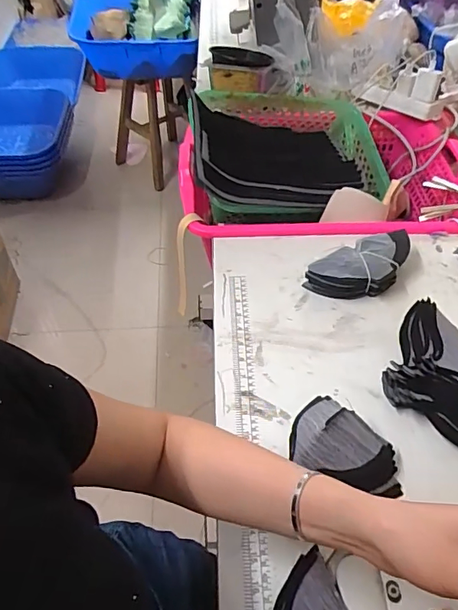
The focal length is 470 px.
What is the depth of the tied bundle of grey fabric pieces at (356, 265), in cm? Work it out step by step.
Edges: (303, 286), (409, 237)
Real span ≈ 16.9 cm
Span in pixels = √((409 - 303)² + (286 - 237)²) = 117 px
Distance from the camera = focal length · real span / span in pixels = 470 · 16.9 / 117 = 67.9 cm
